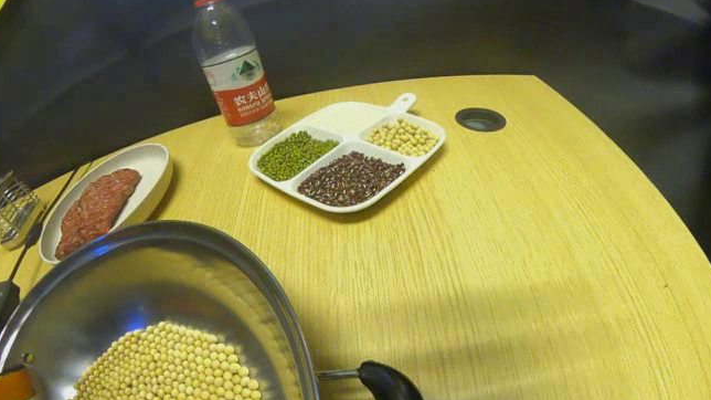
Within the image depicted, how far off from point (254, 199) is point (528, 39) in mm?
446

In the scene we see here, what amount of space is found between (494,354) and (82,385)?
0.295 metres

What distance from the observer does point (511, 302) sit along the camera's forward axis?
0.188 metres

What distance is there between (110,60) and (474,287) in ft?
1.912

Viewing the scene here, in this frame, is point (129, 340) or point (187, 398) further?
point (129, 340)

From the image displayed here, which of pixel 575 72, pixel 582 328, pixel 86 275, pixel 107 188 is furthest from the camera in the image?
pixel 575 72

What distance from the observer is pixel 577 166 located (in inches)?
11.08

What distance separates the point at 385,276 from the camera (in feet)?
0.727

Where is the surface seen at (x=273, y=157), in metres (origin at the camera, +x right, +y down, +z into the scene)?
(-0.081, -0.051, 0.348)

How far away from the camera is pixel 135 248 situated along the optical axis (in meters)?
0.203

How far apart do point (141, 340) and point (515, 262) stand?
0.883 feet

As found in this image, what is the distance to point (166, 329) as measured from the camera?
0.679 feet

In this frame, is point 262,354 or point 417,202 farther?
point 417,202

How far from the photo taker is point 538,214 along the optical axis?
0.242 metres

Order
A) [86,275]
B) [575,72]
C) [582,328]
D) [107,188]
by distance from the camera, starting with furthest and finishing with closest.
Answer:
[575,72]
[107,188]
[86,275]
[582,328]

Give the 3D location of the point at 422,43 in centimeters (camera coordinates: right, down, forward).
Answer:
(8.9, -25.4, 44.7)

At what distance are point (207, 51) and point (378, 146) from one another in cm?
21.5

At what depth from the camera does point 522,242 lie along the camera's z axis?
0.224 metres

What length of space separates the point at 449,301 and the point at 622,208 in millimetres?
180

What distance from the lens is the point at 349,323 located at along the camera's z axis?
0.199 m

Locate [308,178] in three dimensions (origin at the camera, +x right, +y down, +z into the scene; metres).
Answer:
(-0.040, -0.022, 0.306)

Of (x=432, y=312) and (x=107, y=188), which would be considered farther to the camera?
(x=107, y=188)

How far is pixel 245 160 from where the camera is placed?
0.382 meters
